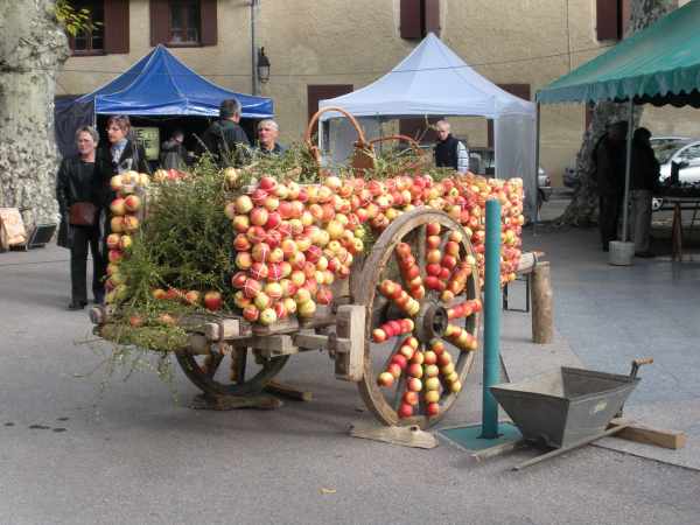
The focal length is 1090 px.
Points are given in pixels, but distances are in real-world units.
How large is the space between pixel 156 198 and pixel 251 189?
0.69 m

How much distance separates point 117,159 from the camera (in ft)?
31.0

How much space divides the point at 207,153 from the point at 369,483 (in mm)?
1877

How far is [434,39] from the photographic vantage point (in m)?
19.0

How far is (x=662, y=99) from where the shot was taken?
49.8ft

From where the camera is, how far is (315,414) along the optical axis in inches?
237

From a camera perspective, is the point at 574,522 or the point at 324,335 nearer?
the point at 574,522

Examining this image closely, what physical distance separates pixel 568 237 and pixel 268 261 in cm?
1233

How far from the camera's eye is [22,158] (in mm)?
16484

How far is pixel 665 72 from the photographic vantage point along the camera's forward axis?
35.2 feet

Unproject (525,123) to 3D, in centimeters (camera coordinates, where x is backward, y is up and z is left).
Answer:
(-1839, 235, -296)

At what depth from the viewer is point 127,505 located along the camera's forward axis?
180 inches

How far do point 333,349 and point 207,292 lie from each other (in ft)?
2.09

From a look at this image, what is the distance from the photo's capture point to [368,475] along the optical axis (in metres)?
4.95

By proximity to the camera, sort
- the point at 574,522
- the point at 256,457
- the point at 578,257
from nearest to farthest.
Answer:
the point at 574,522 < the point at 256,457 < the point at 578,257

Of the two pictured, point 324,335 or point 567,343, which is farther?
point 567,343

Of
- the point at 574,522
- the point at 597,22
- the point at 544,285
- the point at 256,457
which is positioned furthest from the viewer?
the point at 597,22

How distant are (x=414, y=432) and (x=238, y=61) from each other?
25.7 metres

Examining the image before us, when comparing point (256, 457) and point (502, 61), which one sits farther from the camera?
point (502, 61)

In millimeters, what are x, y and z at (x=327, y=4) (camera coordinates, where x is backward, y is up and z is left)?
(-29797, 7059, 621)

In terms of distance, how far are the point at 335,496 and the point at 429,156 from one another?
2.32 metres

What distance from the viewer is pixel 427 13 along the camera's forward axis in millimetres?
29750

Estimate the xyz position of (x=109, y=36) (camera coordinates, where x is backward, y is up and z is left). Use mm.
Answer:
(-30156, 6241, 6660)
